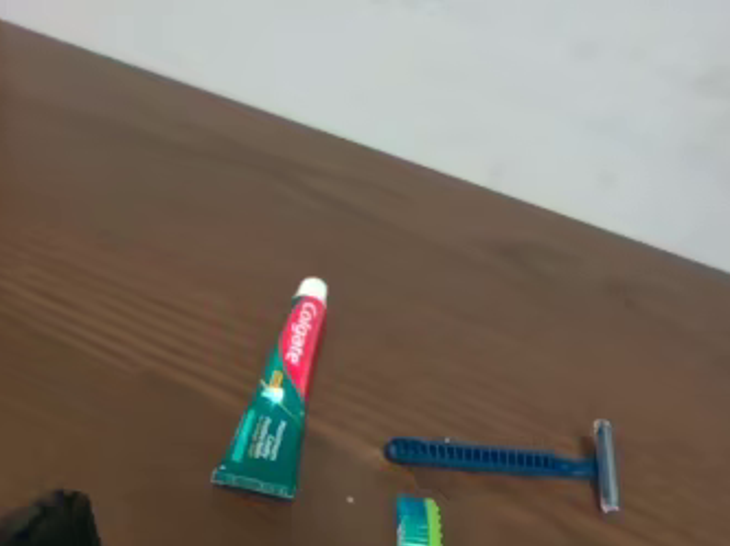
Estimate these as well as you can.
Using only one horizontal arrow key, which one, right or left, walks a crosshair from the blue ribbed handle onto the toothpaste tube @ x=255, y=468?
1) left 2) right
1
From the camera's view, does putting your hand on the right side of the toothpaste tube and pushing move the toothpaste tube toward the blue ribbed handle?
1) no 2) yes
1
